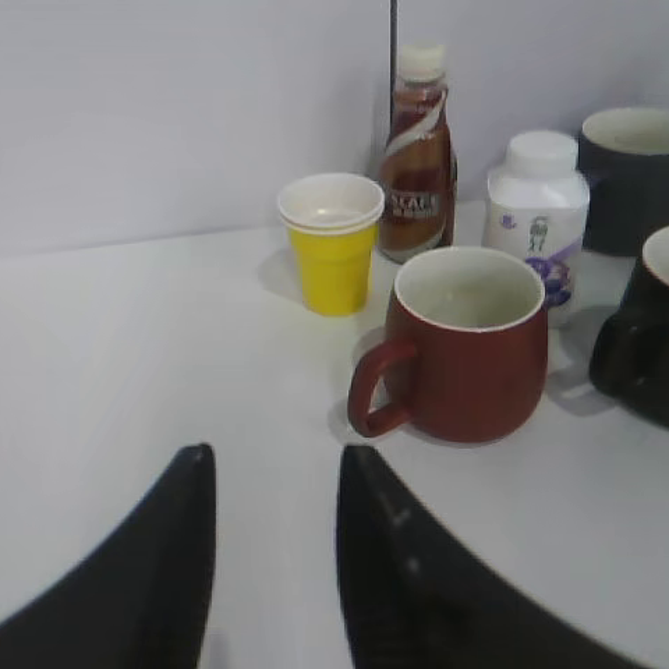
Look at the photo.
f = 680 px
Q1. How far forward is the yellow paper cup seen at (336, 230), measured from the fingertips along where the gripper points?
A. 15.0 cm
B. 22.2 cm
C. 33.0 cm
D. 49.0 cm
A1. C

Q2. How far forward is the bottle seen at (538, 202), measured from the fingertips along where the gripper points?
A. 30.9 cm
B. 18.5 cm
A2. A

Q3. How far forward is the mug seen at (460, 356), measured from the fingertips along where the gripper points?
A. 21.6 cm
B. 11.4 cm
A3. A

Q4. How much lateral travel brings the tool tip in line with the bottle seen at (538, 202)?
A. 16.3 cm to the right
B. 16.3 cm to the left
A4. A

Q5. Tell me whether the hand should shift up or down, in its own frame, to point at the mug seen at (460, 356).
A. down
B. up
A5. A

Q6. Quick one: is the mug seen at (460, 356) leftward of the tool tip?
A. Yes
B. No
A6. B

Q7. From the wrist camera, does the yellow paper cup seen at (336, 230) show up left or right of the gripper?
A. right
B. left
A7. A

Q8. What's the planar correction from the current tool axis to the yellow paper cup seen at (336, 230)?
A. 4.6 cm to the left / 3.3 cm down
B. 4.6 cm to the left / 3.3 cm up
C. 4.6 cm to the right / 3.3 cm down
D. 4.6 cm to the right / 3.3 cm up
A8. C

